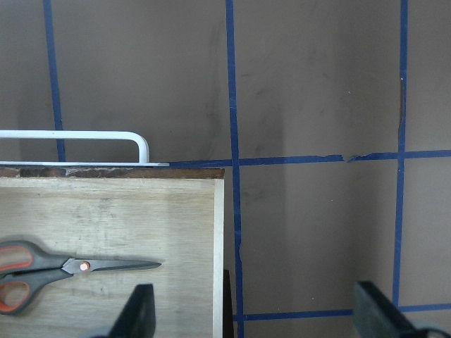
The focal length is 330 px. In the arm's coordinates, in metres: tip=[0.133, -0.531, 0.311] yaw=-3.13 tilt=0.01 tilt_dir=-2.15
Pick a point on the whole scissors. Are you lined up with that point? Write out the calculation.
Whole scissors: pixel (78, 270)
Spot straight below the gripper: (234, 191)
Error right in the picture ≈ -0.174 m
Error up in the picture ≈ -0.066 m
Picture right, in the arm's axes = (cos(yaw), sin(yaw)) = (cos(-3.13), sin(-3.13)) = (-1.000, -0.012)
Picture up, in the arm's axes = (-sin(yaw), cos(yaw)) = (0.012, -1.000)
Move = error right × picture right + error up × picture up = -0.174 × (-1.000, -0.012) + (-0.066) × (0.012, -1.000) = (0.173, 0.068) m
Target = tip + move = (0.133, -0.531) + (0.173, 0.068) = (0.306, -0.463) m
Length of the move = √(0.173² + 0.068²) = 0.186 m
Lined up (within 0.02 m)? 0.186 ≥ 0.02, so no
